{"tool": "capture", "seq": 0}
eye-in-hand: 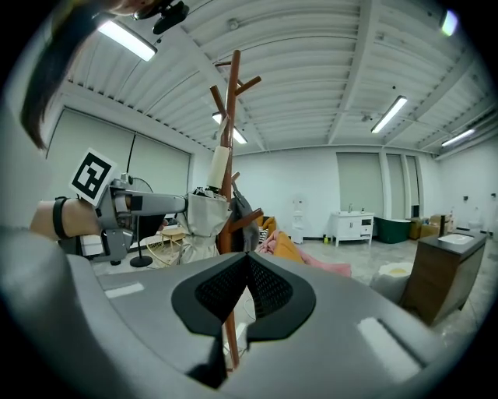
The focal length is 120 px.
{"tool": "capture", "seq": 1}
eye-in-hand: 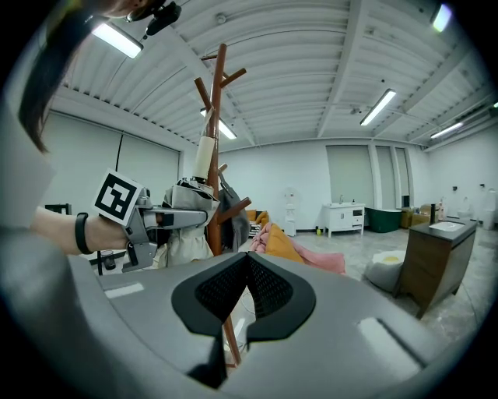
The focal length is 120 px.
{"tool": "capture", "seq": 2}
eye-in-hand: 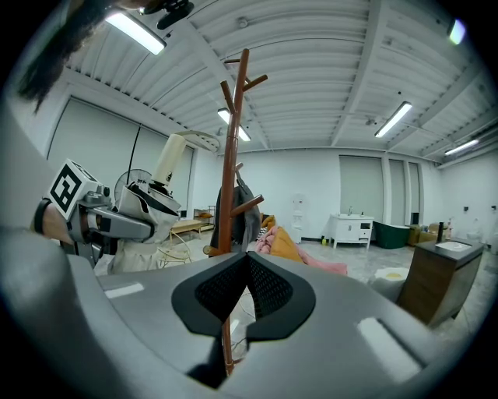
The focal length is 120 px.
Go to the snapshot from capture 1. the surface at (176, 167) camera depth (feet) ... 10
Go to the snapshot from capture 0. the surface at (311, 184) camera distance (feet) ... 10
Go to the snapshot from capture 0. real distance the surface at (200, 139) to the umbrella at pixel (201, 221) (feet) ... 12
